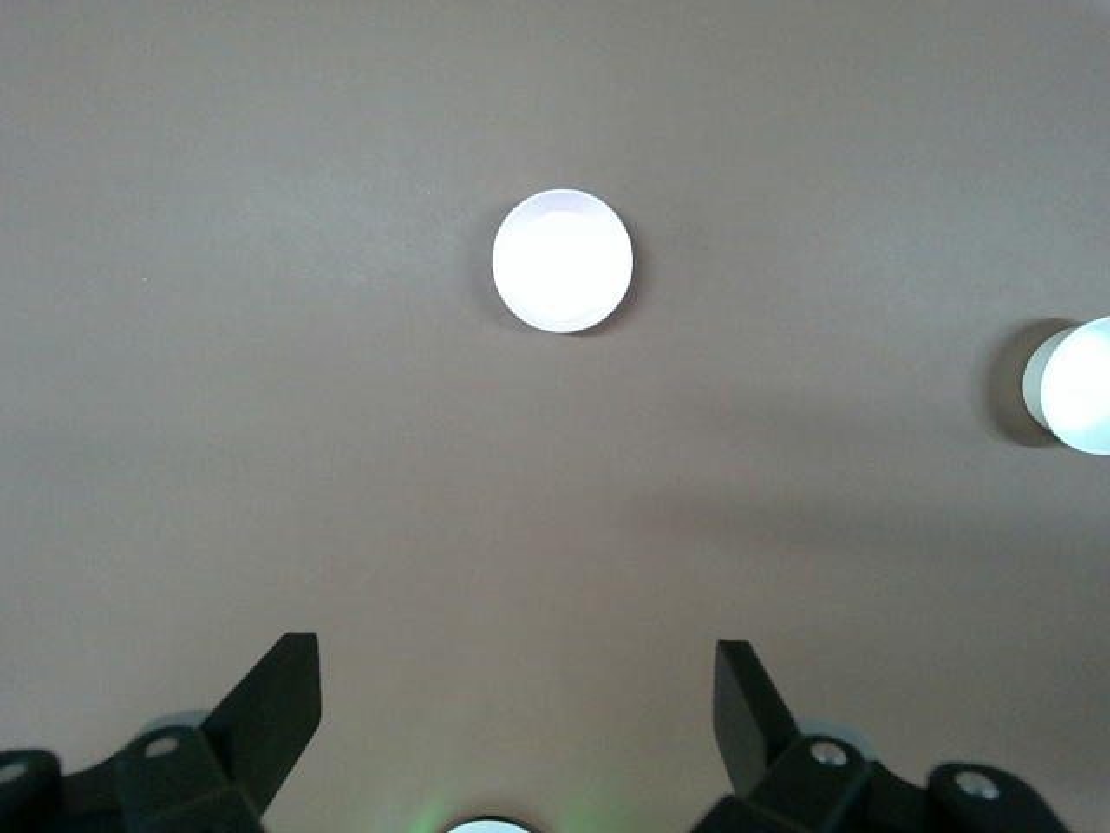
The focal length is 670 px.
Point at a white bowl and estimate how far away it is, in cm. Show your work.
Location: (1079, 387)
Opposite edges: (1064, 330), (1064, 445)
Size in the image = 445 - 330 = 115 px
Physical size ≈ 9.8 cm
Distance = focal length · physical size / size in the image = 670 · 9.8 / 115 = 57.1 cm
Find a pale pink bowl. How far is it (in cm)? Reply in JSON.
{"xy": [562, 261], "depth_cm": 61.0}
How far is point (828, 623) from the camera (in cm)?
65.3
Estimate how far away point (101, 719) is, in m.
0.71
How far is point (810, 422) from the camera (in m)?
0.62
